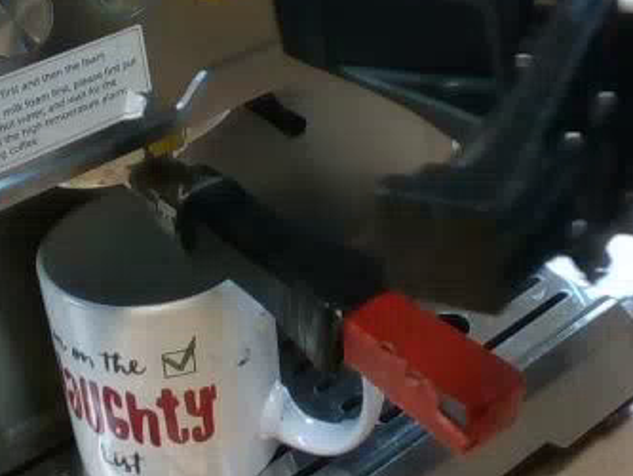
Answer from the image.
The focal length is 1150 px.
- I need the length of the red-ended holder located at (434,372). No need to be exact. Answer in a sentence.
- Judging from the image, the red-ended holder located at (434,372) is about 5 cm long.
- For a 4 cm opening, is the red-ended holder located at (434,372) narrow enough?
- yes
